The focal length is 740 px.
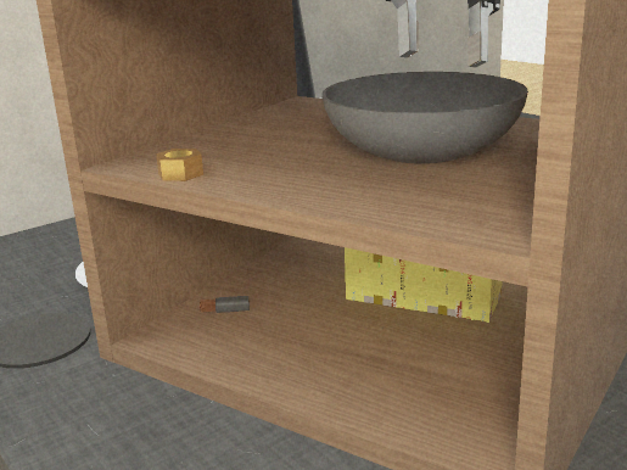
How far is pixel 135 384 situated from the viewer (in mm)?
644

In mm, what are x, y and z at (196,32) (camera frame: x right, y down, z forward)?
(-109, -189, 692)

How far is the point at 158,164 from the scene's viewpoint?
0.579 meters

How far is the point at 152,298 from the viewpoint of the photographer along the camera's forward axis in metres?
0.706

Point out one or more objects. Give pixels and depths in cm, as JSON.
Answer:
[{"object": "plug", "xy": [225, 305], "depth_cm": 71.4}, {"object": "bowl", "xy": [424, 128], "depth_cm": 52.9}, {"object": "nut", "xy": [179, 164], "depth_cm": 56.6}, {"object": "coaster", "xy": [37, 340], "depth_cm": 71.4}]

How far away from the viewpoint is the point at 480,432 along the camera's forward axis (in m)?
0.533

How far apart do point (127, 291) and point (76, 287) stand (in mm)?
178

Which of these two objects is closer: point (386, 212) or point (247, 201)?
point (386, 212)

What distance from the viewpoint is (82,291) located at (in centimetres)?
81.9

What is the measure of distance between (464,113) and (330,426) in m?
0.247

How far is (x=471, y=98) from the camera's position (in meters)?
0.653

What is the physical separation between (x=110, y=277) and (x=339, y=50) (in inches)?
28.38

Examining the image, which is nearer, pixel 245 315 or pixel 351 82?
pixel 351 82

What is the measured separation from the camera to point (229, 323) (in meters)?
0.700

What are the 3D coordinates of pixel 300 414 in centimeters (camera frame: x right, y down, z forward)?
(-1.0, 13.6, 56.3)

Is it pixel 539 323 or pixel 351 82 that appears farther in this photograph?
pixel 351 82

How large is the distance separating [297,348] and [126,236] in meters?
0.182

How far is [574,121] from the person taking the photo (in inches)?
14.65
